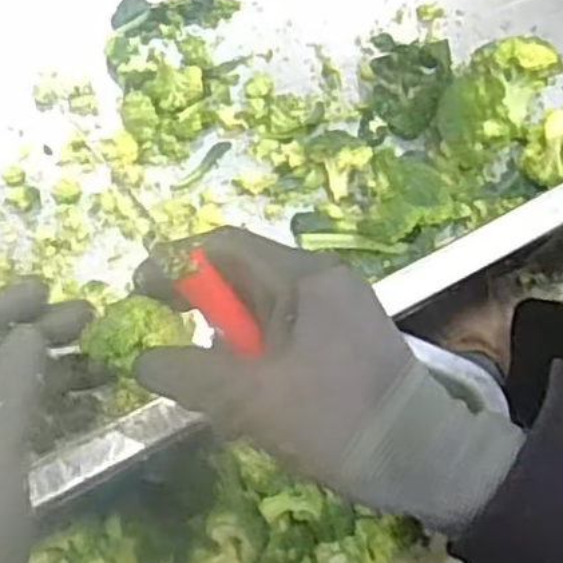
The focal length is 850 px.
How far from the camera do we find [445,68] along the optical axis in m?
0.548

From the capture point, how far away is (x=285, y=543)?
2.139 feet

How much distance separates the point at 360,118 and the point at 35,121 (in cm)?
21.2

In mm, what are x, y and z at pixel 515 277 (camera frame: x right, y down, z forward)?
(259, -9, 985)

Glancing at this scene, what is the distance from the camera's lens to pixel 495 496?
32.6cm

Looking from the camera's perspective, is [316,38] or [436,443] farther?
[316,38]

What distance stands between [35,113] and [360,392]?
1.015ft

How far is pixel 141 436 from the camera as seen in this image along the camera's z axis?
16.81 inches

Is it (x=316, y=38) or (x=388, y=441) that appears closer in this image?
(x=388, y=441)

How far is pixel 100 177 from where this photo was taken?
1.690 ft

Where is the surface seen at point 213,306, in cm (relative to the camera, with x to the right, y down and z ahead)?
(-2.8, 0.9, 33.6)

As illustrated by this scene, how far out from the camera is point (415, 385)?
34.1cm

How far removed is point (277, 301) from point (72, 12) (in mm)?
323

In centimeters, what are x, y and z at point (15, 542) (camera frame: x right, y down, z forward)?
(-10.0, 9.6, 32.0)

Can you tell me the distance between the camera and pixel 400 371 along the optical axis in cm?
34.1

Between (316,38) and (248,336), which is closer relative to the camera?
(248,336)

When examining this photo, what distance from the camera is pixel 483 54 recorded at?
54.8 centimetres

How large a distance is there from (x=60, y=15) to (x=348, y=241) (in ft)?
0.817

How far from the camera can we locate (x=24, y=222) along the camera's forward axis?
0.499 metres

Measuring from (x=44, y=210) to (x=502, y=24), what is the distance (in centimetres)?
34.2

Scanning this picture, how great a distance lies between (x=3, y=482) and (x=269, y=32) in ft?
1.202
